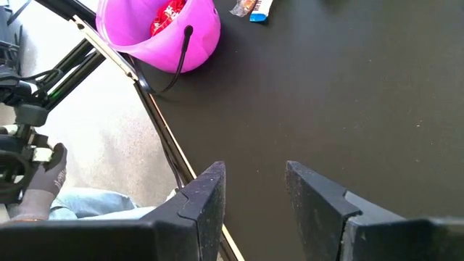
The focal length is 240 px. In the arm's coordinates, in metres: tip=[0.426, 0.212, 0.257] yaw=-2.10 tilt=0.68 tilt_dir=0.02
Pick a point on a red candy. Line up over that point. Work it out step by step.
Red candy: pixel (164, 18)
Where the gripper would land: (312, 176)
Offset right in the picture: about -0.241 m
Offset up in the picture: about 0.289 m
Picture right, in the arm's axes = (cos(yaw), sin(yaw)) = (cos(-2.10), sin(-2.10)) = (-0.505, -0.863)
Picture up, in the arm's axes = (-sin(yaw), cos(yaw)) = (0.863, -0.505)
Move = offset right * picture right + offset up * picture up = -0.241 * (-0.505, -0.863) + 0.289 * (0.863, -0.505) = (0.371, 0.062) m
Goal = tip + move = (0.426, 0.212) + (0.371, 0.062) = (0.797, 0.274) m
Length of the move = sqrt(0.371^2 + 0.062^2) = 0.376 m
Already lined up (within 0.02 m)? 0.376 >= 0.02, so no
